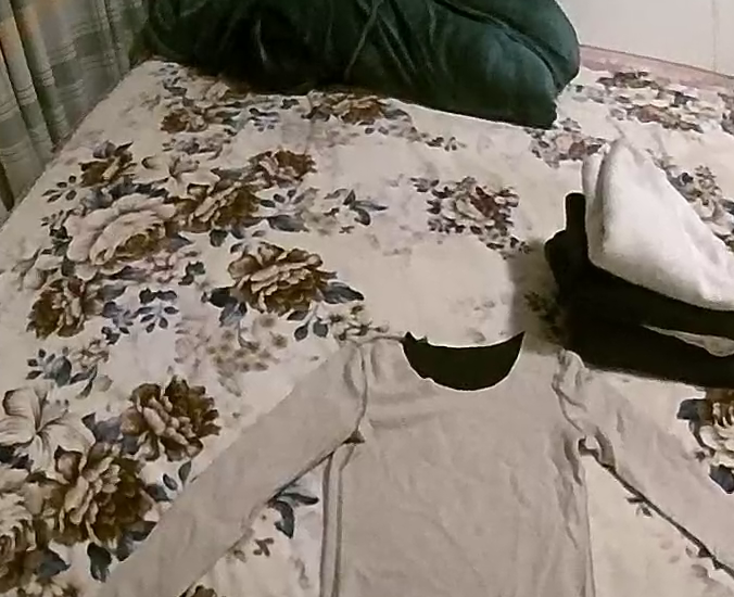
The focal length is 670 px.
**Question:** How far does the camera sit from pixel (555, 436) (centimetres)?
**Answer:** Roughly 80.6 cm.

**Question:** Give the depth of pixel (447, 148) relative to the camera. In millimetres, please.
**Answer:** Roughly 1284 mm.

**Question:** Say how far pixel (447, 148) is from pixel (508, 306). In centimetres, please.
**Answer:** Estimated: 44.0 cm.

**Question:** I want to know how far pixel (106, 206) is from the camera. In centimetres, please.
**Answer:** It's about 114.6 cm away.

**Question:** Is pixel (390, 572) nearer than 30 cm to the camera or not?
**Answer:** no

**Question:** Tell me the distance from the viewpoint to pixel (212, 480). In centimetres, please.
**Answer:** That's 75.2 cm.

